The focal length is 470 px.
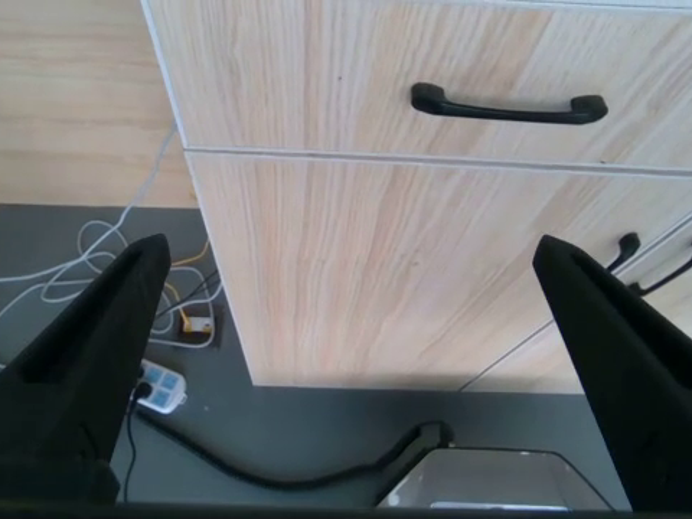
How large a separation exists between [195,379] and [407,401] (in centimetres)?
44.5

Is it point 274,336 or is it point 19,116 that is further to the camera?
point 19,116

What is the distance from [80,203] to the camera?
3.693 feet

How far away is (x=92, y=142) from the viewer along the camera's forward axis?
960 mm

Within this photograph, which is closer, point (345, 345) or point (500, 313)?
point (500, 313)

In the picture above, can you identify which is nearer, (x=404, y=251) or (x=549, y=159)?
(x=549, y=159)

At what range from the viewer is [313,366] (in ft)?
2.77

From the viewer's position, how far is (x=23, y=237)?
3.526 ft

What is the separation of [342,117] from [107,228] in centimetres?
95.6

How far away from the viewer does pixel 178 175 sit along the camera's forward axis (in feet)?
3.46

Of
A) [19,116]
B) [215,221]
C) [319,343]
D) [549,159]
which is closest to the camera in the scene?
[549,159]

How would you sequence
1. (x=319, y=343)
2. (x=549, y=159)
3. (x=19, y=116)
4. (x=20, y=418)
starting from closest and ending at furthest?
(x=20, y=418), (x=549, y=159), (x=319, y=343), (x=19, y=116)

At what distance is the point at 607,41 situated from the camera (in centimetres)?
28.7

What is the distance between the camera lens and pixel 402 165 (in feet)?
1.25

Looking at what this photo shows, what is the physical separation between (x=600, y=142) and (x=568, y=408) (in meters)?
0.84

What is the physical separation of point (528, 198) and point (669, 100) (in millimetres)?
120

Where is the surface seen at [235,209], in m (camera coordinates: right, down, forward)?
(-0.098, -0.044, 0.425)

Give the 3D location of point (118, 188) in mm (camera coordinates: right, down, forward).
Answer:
(-523, -165, 1083)

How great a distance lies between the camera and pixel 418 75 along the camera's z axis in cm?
30.4

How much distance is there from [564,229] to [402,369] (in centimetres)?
47.3

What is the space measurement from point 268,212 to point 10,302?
34.79 inches

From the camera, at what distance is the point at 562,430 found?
1.02 metres

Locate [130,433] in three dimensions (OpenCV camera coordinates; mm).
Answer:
(-415, 334, 899)
